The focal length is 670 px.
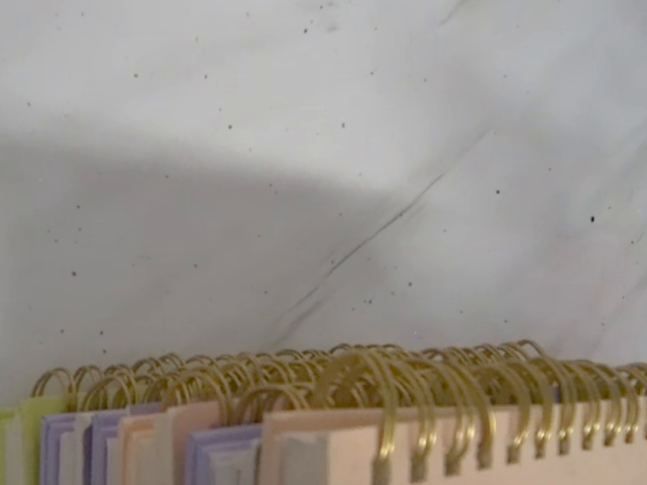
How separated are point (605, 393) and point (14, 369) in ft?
0.385

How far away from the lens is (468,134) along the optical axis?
0.306 metres

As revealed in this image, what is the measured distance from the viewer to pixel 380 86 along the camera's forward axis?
259 millimetres

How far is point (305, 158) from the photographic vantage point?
0.726ft

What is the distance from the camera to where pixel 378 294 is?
24.5 cm

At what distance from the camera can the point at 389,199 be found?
25.7 cm

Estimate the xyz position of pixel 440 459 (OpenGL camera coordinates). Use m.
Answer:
(0.015, -0.028, -0.096)

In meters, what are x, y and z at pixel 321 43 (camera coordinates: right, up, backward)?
(-0.003, 0.061, -0.234)

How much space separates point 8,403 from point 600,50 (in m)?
0.391

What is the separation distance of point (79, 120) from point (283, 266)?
0.078 m

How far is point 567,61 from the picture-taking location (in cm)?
39.6

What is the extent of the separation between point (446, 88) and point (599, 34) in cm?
17.8

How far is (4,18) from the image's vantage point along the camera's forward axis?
0.141m

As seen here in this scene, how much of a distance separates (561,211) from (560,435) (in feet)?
0.872

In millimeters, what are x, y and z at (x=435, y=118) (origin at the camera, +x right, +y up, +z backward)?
(39, 44, -288)

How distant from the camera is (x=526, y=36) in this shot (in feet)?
1.185

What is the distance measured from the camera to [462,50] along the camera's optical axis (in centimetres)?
31.0

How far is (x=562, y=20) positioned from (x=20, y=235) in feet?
1.091
